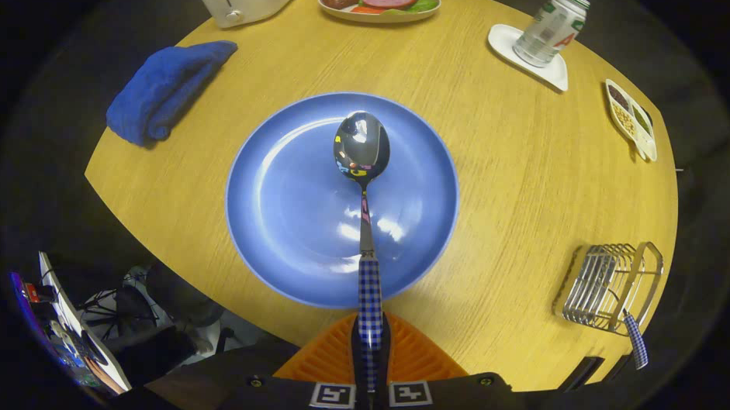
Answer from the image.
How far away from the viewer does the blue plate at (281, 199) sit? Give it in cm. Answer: Its depth is about 22.6 cm.
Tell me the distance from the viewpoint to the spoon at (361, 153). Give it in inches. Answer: 6.6 in from the camera.
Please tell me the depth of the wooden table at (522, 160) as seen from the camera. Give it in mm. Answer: Somewhere near 235 mm.
